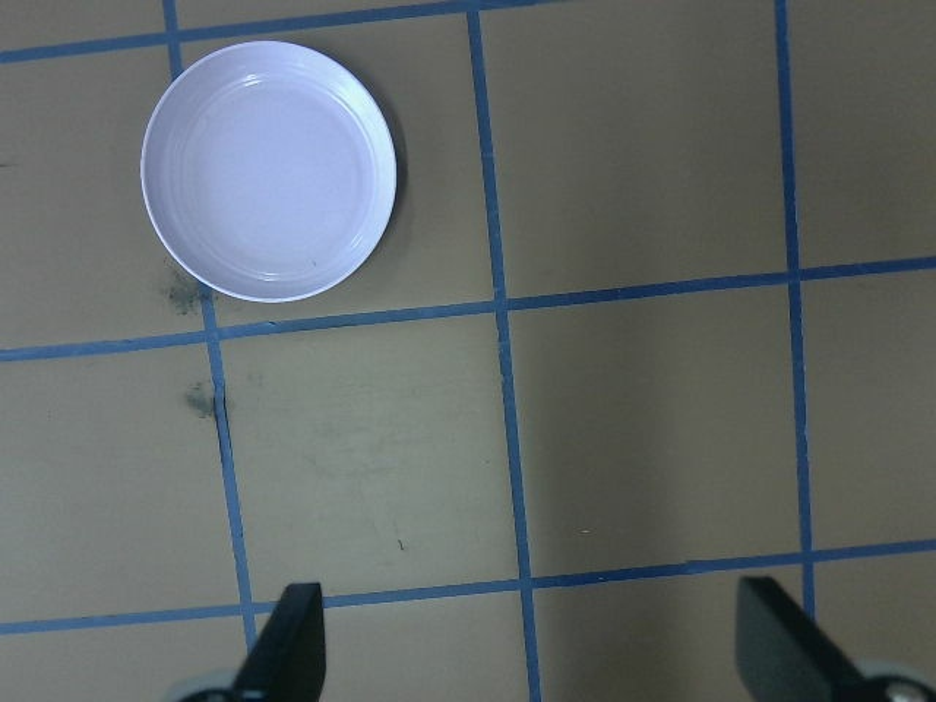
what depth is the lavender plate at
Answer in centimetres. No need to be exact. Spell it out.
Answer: fifty-four centimetres
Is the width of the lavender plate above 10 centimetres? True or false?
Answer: true
